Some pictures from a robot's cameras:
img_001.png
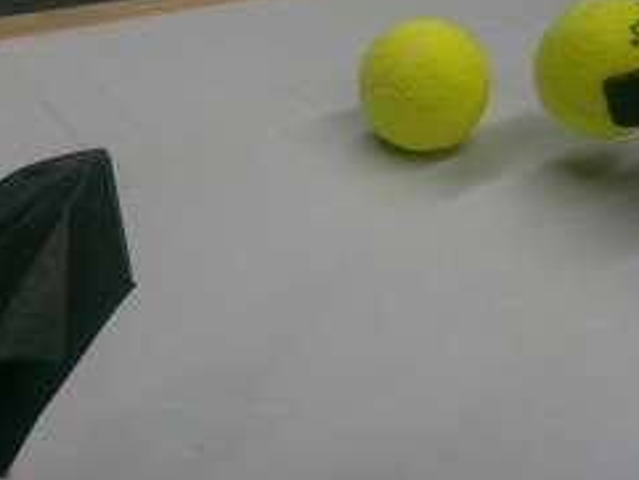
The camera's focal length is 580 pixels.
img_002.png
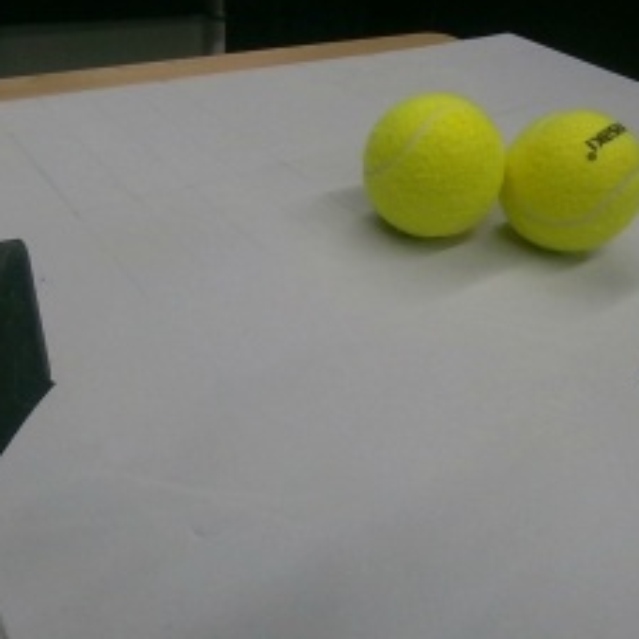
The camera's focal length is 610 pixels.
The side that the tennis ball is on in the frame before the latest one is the right.
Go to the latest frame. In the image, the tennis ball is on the right.
